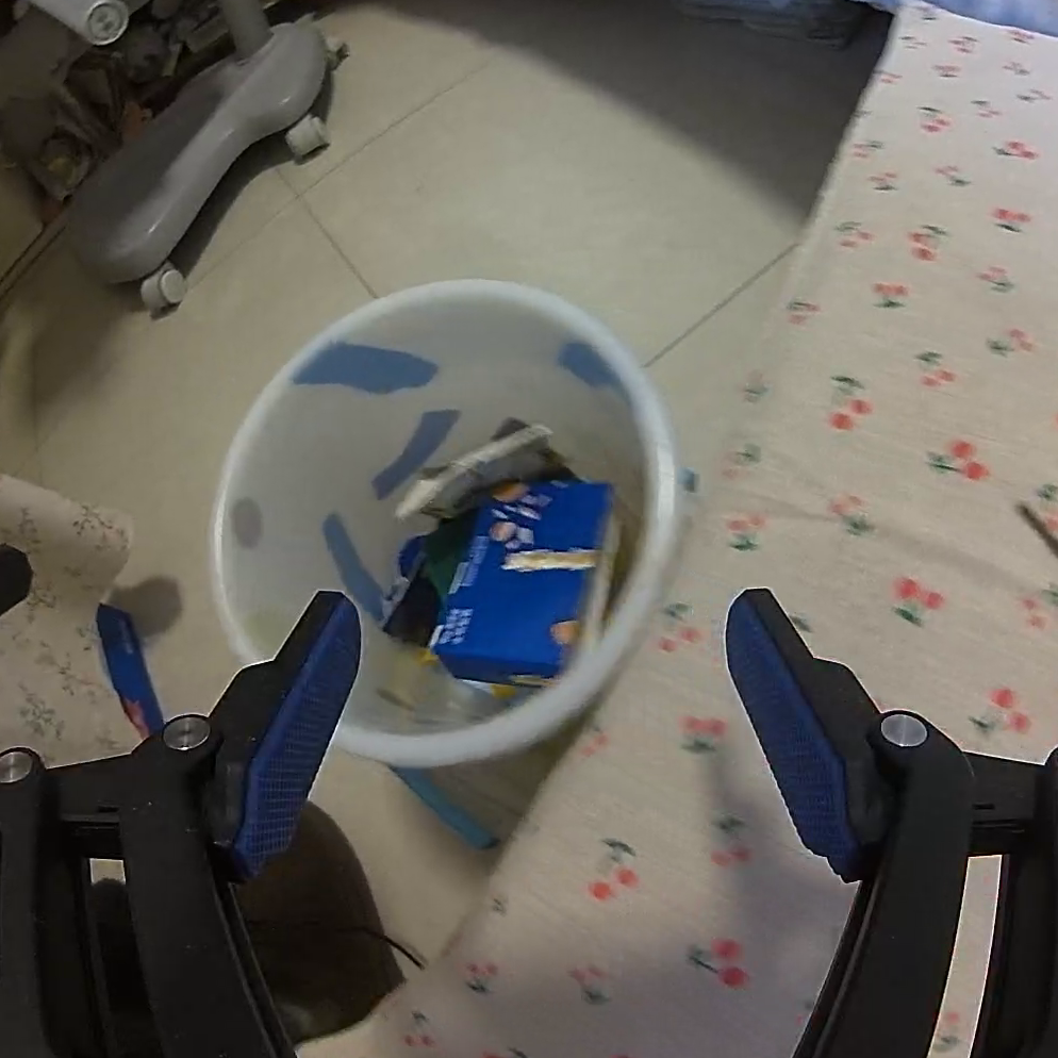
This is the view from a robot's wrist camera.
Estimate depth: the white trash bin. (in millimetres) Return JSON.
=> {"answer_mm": 270}
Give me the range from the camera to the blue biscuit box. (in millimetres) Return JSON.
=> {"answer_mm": 267}
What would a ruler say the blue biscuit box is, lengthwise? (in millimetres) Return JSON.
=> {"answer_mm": 93}
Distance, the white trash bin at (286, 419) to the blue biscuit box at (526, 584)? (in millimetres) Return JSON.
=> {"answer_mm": 125}
